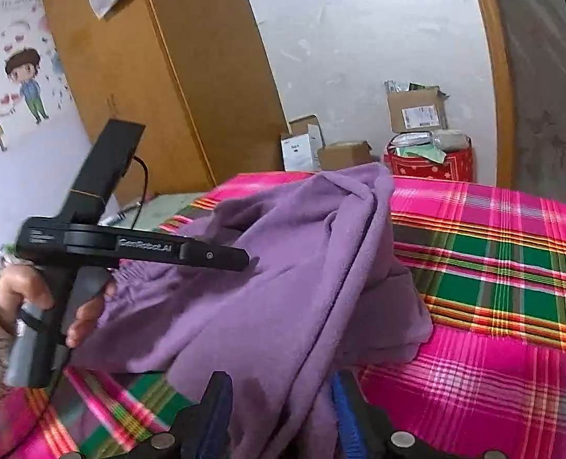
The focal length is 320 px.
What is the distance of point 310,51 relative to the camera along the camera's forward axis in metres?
1.248

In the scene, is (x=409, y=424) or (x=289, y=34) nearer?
(x=409, y=424)

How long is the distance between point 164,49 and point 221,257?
3.348 feet

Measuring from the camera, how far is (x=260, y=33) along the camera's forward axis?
4.273 feet

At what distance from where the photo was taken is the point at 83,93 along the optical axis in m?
1.254

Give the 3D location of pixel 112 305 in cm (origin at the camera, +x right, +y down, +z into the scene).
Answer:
(-20.4, 8.3, 33.4)

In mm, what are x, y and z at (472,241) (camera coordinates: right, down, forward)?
(205, 4, 305)

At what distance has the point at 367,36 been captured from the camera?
3.558 feet

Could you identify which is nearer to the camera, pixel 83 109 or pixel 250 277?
pixel 250 277

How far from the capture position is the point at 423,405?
16.7 centimetres

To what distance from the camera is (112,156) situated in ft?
0.641

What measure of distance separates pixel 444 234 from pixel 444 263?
0.056 m

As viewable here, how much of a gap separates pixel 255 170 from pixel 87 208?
3.922 feet

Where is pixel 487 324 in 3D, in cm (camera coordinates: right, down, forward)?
(16.3, 6.7, 20.6)

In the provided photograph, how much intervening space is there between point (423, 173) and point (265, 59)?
2.920 feet

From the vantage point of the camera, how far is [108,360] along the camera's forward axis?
25.9 cm

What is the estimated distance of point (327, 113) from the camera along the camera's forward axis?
137.5 centimetres

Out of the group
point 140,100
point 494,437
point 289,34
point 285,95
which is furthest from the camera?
point 285,95

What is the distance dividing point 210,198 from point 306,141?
2.860ft

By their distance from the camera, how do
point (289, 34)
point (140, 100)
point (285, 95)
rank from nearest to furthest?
point (140, 100) < point (289, 34) < point (285, 95)

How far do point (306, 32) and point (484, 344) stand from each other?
4.575 ft

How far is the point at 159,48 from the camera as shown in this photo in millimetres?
918
